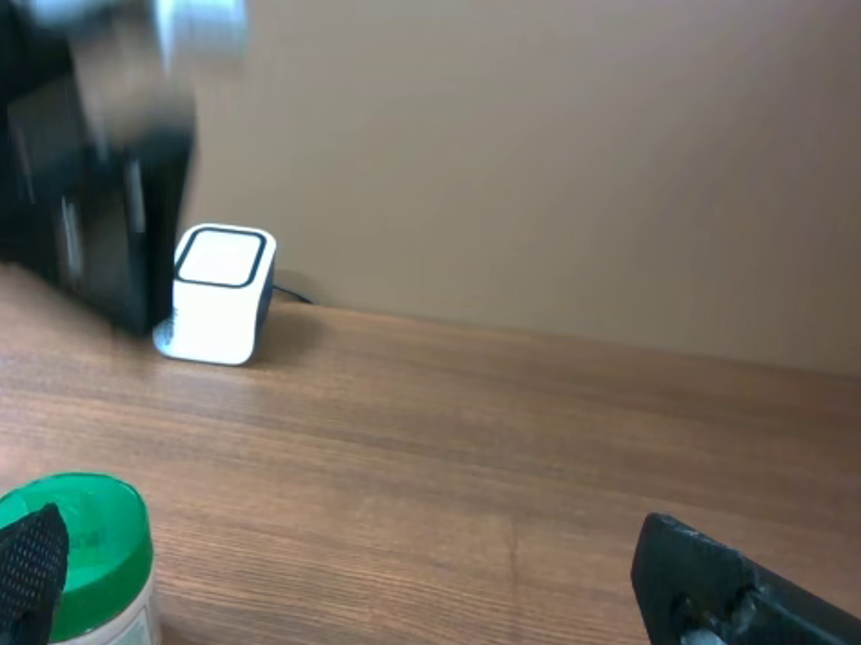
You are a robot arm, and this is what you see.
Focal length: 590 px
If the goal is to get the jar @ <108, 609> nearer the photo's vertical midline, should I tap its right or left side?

left

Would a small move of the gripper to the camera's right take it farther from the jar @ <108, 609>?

yes

